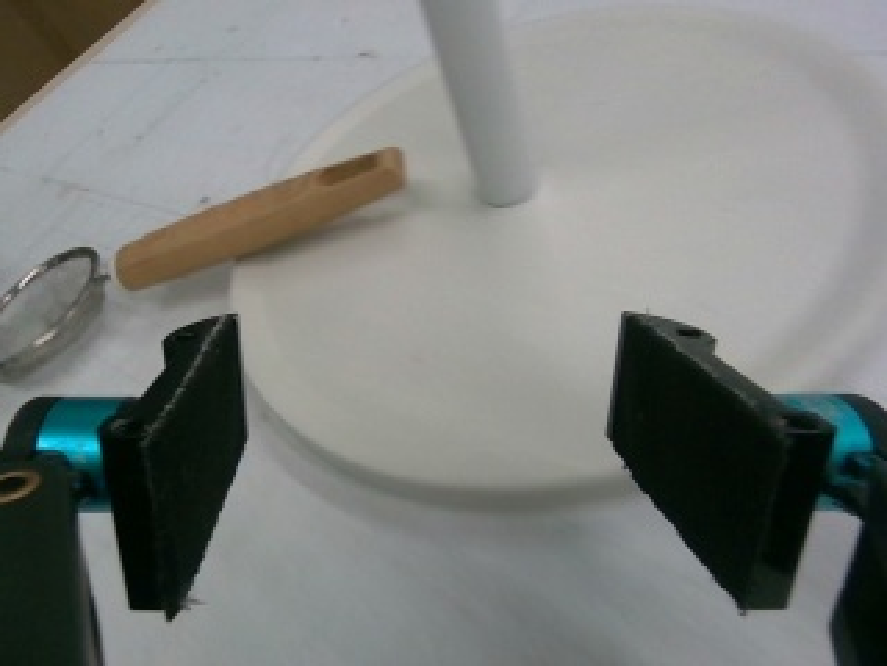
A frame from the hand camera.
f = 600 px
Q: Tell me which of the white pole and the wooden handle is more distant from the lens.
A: the wooden handle
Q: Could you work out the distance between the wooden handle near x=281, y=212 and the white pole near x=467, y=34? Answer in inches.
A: 3 inches
